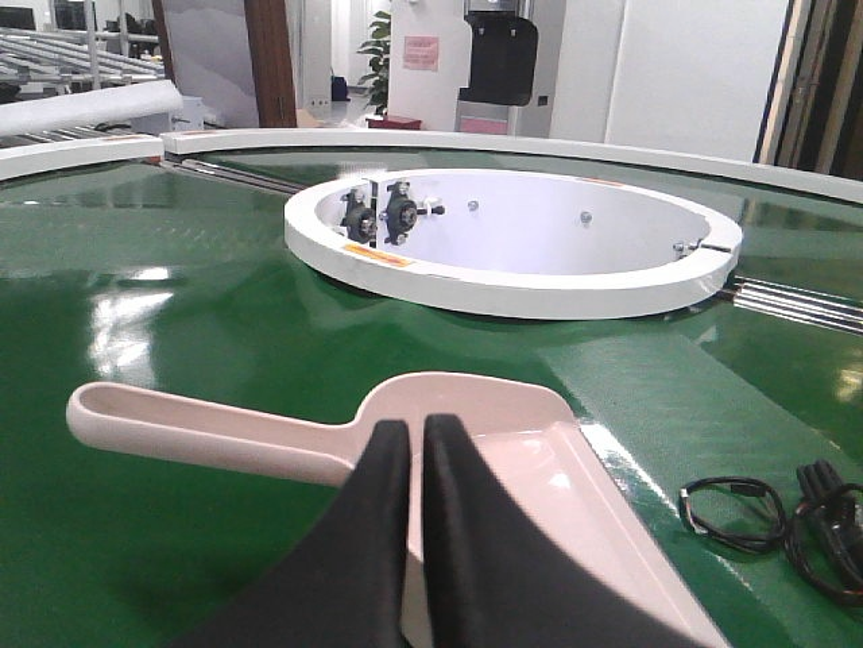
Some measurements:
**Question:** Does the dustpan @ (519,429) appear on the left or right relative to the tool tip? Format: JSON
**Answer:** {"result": "right"}

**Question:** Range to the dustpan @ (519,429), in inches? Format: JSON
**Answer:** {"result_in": 17.4}

